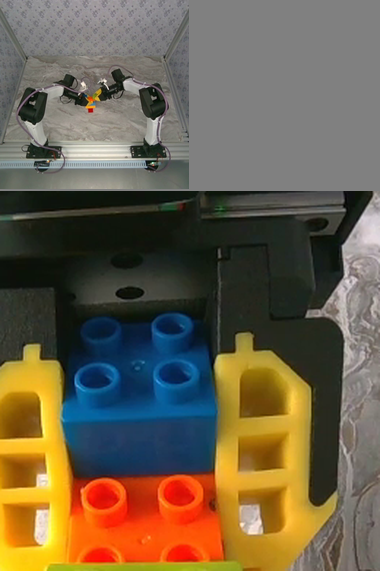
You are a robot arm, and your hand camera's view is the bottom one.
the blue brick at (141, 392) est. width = 3.0 centimeters
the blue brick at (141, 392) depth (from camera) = 11.8 centimeters
